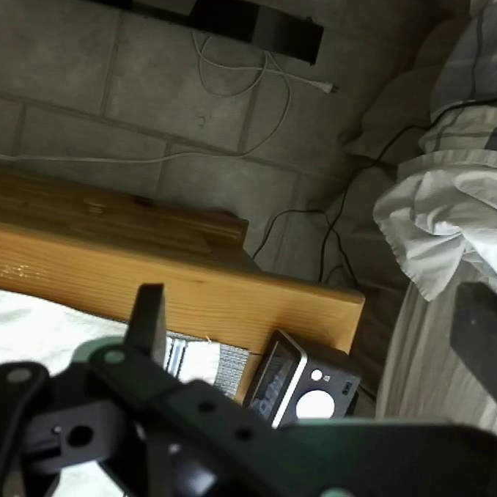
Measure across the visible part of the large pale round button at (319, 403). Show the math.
Real span ≈ 3.9 cm
Opposite edges: (296, 405), (334, 403)
Apparent span = √((334 - 296)² + (405 - 403)²) = 38 px
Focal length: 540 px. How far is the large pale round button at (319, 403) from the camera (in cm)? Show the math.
Depth = focal length · real span / apparent span = 540 · 3.9 / 38 = 55.4 cm
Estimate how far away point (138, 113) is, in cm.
116.0
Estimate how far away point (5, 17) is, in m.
1.08
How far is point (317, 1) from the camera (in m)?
1.15
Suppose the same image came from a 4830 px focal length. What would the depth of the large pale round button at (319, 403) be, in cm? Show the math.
Depth = focal length · real span / apparent span = 4830 · 3.9 / 38 = 495.7 cm
